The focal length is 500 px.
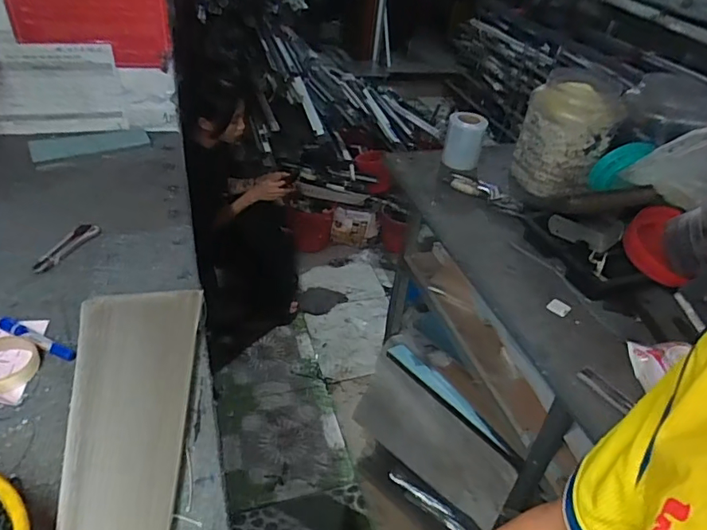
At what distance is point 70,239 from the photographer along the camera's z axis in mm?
907

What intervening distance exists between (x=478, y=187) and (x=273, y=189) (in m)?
0.891

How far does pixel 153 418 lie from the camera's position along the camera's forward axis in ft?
2.196

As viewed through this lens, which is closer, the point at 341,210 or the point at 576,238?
the point at 576,238

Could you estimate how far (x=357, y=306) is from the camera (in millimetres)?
2253

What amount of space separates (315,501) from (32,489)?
1.111 meters

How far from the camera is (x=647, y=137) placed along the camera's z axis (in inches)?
38.94

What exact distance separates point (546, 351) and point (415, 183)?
1.529ft

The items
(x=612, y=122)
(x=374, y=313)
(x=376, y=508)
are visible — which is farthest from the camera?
(x=374, y=313)

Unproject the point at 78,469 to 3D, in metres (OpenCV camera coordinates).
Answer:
(-0.324, 0.240, 0.589)

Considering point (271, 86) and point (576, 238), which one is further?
point (271, 86)

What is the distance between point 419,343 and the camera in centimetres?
134.9

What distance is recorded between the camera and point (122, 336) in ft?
2.437

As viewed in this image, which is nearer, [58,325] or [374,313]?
[58,325]

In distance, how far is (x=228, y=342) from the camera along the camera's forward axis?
203.5 centimetres

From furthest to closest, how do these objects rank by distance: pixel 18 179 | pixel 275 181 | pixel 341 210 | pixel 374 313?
pixel 341 210
pixel 374 313
pixel 275 181
pixel 18 179

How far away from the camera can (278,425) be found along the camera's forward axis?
1.754 metres

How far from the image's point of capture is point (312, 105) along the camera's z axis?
2.015m

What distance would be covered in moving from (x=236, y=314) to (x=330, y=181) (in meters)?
0.784

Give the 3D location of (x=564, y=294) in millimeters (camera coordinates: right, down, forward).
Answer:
(336, 48, 797)

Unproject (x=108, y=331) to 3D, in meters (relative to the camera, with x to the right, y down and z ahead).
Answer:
(-0.365, 0.099, 0.744)

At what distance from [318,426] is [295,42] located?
1367 mm

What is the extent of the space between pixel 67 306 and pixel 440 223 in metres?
0.669
